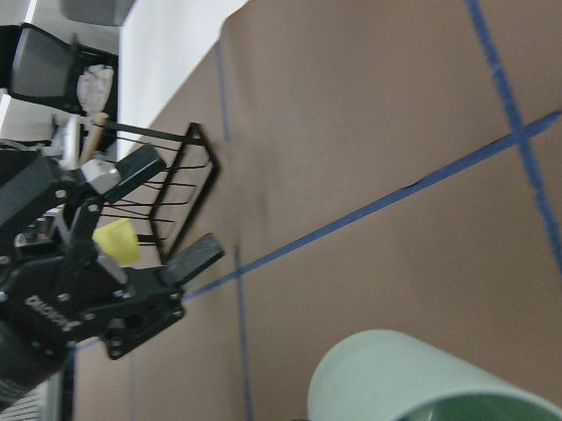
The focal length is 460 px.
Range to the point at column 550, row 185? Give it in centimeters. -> The depth is 31.1 cm.
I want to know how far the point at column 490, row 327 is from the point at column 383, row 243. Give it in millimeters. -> Estimated: 106 mm.
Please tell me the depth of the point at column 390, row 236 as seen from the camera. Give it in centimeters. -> Somewhere near 39.5 cm.
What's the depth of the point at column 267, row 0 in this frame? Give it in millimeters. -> Its depth is about 564 mm.
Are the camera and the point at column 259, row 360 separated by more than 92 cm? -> no
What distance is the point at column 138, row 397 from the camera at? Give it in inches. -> Roughly 25.6 in.
